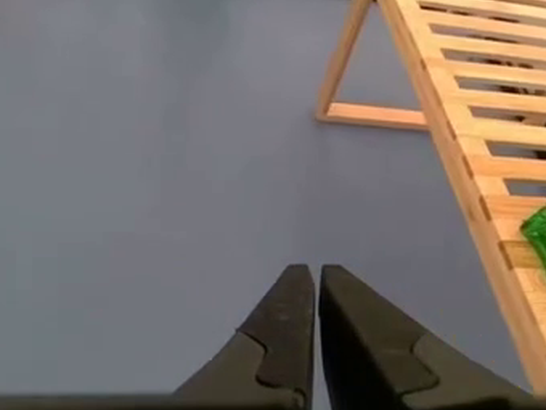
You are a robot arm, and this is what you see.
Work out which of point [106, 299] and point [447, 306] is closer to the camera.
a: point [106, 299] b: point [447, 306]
a
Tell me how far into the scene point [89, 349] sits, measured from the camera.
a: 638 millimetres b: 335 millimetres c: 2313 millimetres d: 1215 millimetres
b
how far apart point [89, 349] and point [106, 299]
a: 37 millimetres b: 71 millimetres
a
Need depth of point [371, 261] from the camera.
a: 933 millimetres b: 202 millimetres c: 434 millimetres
c
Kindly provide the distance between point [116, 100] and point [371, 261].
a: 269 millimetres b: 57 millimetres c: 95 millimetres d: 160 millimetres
a
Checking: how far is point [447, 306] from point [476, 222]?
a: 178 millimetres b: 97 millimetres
a
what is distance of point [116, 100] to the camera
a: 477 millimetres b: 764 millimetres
a
